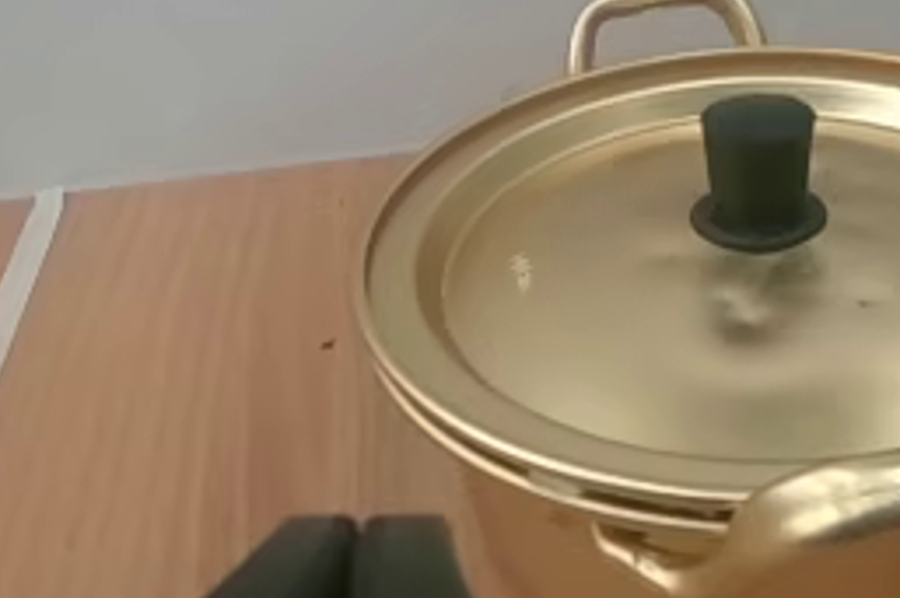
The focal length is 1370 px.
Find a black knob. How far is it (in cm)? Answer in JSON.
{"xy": [754, 169], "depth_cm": 27.1}
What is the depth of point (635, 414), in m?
0.247
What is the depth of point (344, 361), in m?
0.394
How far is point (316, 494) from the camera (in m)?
0.345
